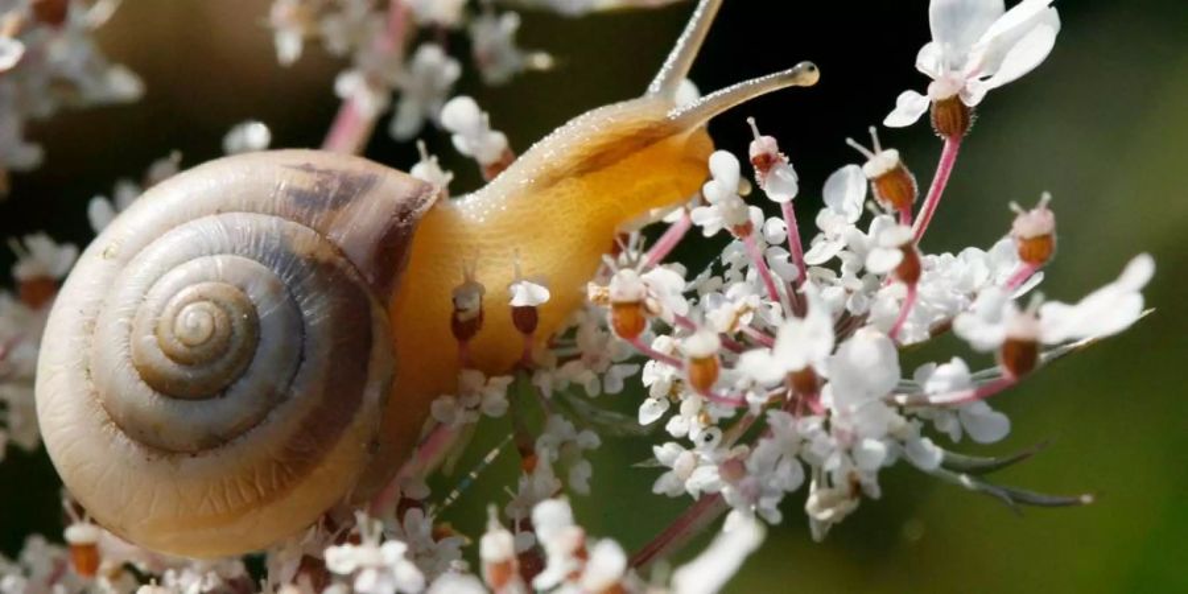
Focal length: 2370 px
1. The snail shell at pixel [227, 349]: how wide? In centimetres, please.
That'd be about 1.3 centimetres.
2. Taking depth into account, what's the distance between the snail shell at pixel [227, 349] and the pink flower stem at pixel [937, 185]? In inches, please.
About 0.8 inches apart.
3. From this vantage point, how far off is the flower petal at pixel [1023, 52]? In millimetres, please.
About 67 millimetres from the camera.
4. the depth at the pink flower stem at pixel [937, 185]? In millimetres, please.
The depth is 67 millimetres.
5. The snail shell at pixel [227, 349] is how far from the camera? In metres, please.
I'd estimate 0.066 metres.
